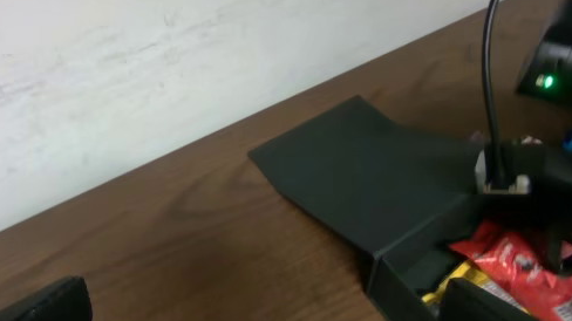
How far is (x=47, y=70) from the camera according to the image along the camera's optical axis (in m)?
0.408

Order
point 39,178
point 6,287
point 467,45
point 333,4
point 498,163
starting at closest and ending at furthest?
point 498,163 → point 6,287 → point 39,178 → point 333,4 → point 467,45

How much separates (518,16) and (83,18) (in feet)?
2.413

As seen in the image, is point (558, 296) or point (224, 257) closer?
point (558, 296)

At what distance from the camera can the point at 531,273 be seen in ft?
1.191

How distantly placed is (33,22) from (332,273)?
410mm

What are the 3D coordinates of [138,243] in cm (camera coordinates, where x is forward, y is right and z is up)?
(44.7, -17.8, -10.0)

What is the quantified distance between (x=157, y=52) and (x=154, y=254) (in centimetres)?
24.8

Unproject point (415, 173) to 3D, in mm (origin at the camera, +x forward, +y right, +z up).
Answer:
(427, 141, -15)

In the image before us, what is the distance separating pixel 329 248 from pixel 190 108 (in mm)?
276

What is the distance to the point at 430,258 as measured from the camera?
1.363ft

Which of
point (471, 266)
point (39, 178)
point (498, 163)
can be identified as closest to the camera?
point (498, 163)

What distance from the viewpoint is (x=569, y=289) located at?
0.353 meters

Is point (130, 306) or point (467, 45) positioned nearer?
point (130, 306)

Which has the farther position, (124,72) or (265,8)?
(265,8)

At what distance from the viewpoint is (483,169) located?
1.120 feet

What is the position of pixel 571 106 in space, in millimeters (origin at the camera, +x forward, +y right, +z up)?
(273, 195, 37)

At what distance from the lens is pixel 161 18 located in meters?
0.442

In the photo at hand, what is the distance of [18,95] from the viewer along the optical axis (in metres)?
0.407

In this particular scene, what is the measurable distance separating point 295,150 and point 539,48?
309mm

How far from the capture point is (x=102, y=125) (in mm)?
483

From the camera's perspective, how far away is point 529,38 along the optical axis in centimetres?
68.4

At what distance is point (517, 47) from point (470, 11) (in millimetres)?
129
